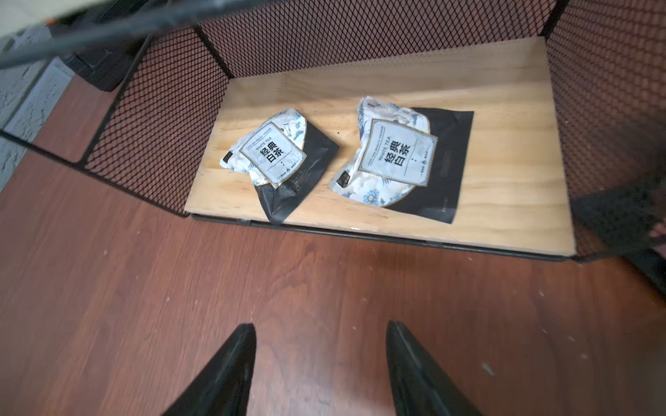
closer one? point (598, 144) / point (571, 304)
point (571, 304)

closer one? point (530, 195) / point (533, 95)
point (530, 195)

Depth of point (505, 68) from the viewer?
roughly 0.183 metres

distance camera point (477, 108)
roughly 0.178 metres

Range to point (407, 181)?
roughly 0.167 metres

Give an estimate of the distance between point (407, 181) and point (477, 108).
roughly 0.079 metres

